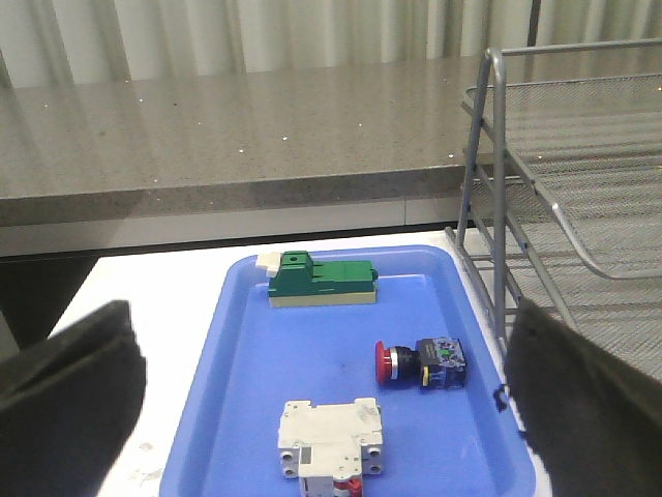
The flat blue plastic tray at x=218, y=393 is at a depth of 445 mm.
Of the surface at x=272, y=355 and the surface at x=8, y=210, the shallower in depth is the surface at x=272, y=355.
The distance between the lens and the small red mushroom-head button at x=419, y=362 is 438 mm.
